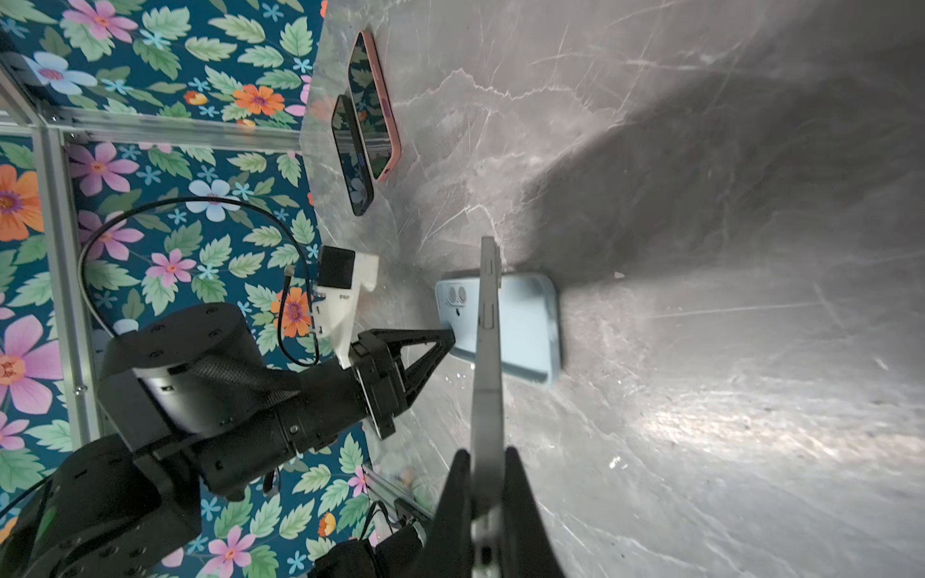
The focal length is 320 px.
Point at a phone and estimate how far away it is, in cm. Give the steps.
Location: (364, 73)
Endpoints: (355, 41), (389, 172)
Size in pixels = sqrt((389 - 355)^2 + (172 - 41)^2) = 135 px
Actual size: about 16.4 cm
Distance = focal length * actual size / size in pixels = 320 * 16.4 / 135 = 38.9 cm
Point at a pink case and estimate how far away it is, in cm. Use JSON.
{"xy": [367, 37], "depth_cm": 37.9}
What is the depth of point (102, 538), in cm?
17.9
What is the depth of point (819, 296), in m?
0.123
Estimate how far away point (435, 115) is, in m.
0.303
